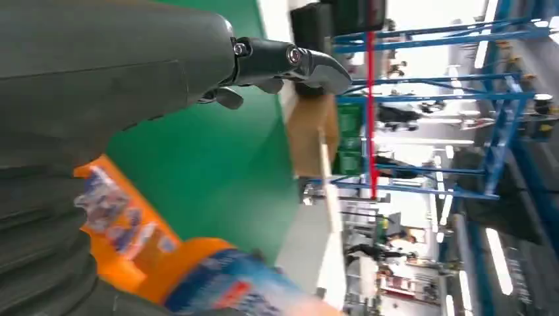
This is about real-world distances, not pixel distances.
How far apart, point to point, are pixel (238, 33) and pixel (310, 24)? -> 12.3 in
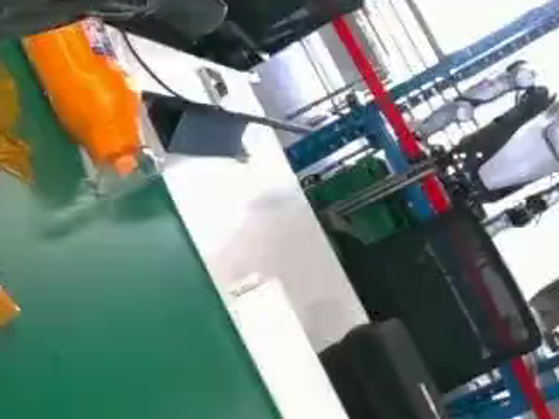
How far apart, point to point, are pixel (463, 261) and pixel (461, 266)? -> 0.6 in
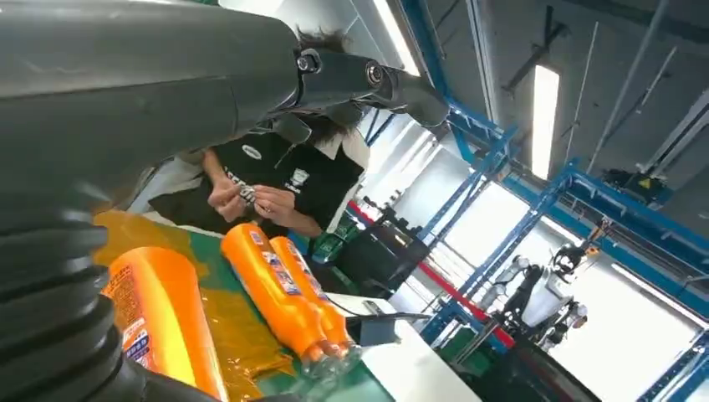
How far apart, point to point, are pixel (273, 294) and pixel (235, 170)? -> 21.0 in
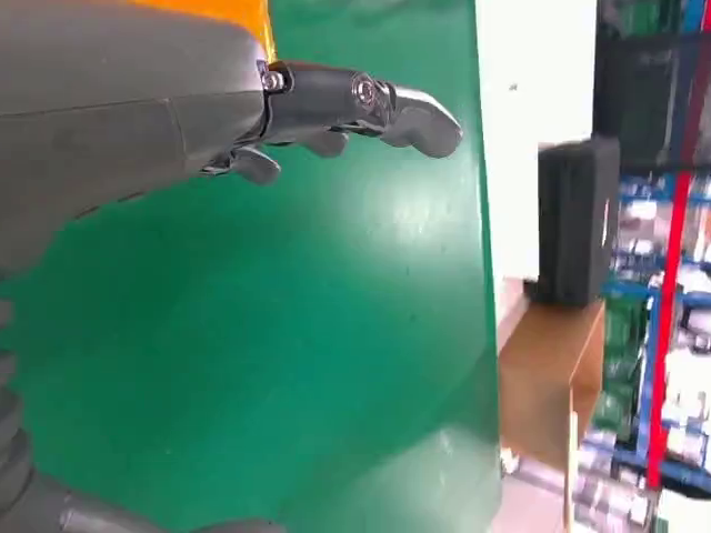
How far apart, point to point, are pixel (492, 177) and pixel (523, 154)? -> 1.9 in
